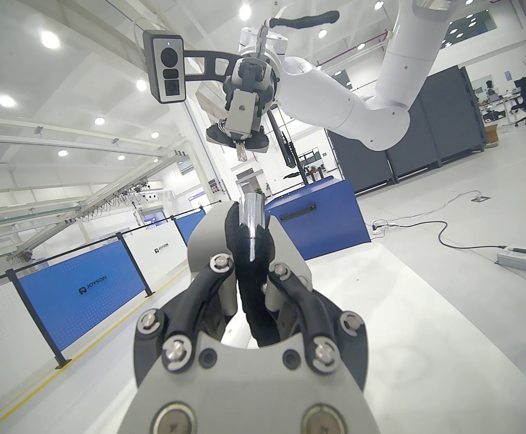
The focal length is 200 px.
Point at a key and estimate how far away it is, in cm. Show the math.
Pixel: (242, 152)
Opposite edges: (238, 142), (243, 161)
Span in pixels = √((243 − 238)² + (161 − 142)²) = 20 px
True span ≈ 1.7 cm
Distance from the camera = focal length × true span / span in pixels = 200 × 1.7 / 20 = 17.0 cm
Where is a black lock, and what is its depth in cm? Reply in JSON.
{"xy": [254, 283], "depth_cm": 11.0}
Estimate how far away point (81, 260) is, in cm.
256.3
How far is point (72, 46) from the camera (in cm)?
268.0
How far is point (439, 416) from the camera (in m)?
0.169
